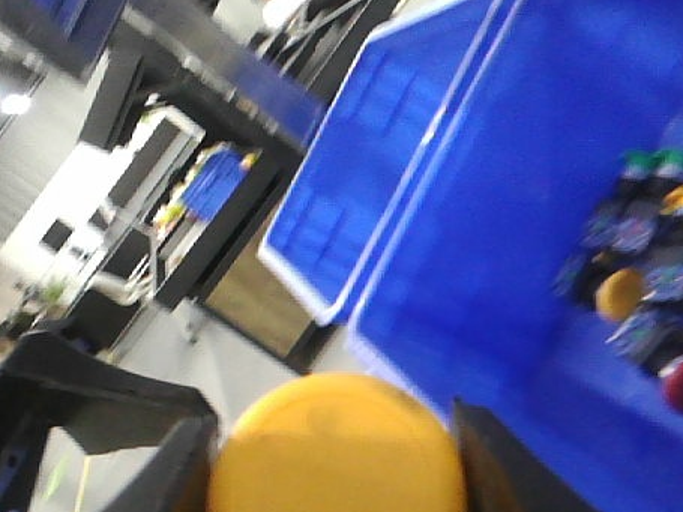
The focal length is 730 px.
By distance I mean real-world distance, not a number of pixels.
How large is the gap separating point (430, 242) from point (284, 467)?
0.467 meters

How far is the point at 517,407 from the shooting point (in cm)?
59.1

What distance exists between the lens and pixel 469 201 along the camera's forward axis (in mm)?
570

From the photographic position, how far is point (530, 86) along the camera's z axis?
56.9 cm

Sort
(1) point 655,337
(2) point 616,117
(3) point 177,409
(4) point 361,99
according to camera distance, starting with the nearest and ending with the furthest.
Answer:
(3) point 177,409, (1) point 655,337, (2) point 616,117, (4) point 361,99

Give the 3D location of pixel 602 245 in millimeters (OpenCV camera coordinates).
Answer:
(195, -8, 555)

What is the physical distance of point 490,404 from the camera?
587 millimetres

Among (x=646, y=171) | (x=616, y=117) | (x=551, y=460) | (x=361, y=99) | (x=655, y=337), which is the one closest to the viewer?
(x=655, y=337)

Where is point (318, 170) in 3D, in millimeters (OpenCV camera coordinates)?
(-31, -117, 1004)

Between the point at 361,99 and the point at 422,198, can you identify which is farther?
the point at 361,99

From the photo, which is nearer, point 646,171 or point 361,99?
point 646,171

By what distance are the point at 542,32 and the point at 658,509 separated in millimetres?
344

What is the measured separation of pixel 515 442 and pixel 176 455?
0.046m

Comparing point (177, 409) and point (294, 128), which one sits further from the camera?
point (294, 128)

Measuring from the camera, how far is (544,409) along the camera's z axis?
1.879 ft

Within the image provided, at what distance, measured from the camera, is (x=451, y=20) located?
2.464ft

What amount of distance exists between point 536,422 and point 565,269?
0.122m

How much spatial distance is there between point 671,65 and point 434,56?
1.143 feet

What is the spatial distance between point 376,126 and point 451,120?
1.368ft

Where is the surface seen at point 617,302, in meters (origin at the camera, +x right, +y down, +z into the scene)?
(0.190, 0.032, 0.511)

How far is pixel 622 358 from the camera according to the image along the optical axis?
51.9cm

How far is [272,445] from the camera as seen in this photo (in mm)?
109

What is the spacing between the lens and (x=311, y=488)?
0.346 ft
